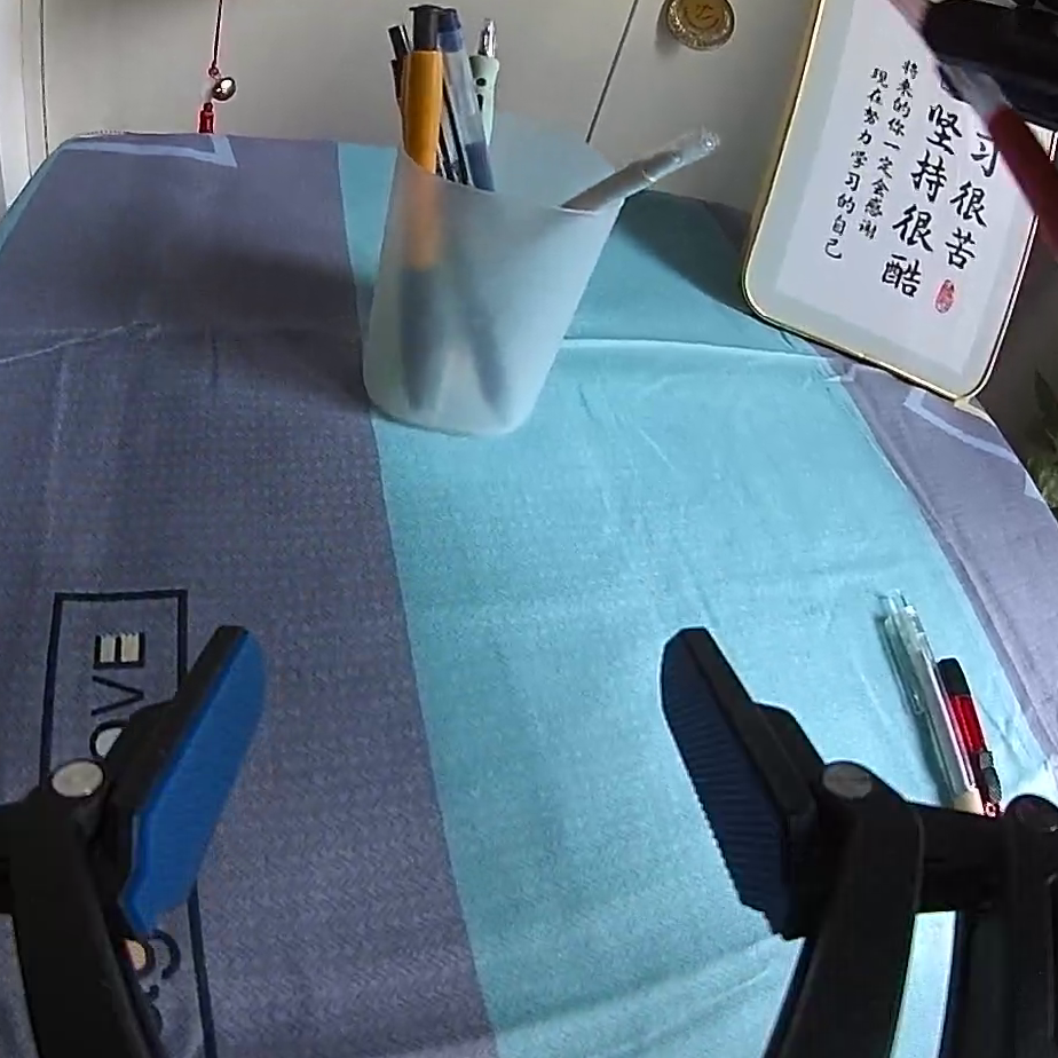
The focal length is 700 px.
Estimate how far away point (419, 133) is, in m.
0.187
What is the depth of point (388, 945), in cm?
13.5
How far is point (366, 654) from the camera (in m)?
0.188
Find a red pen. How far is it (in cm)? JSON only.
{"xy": [1050, 195], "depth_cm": 10.0}
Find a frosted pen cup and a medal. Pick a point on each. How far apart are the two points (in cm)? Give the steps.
Frosted pen cup: pixel (483, 277), depth ≈ 20.3 cm
Medal: pixel (700, 14), depth ≈ 52.1 cm
Difference in the image plane ≈ 40.5 cm
Depth difference = 52.1 − 20.3 = 31.8 cm
Total distance = √(difference in the image plane² + depth difference²) = √(40.5² + 31.8²) = 51.5 cm
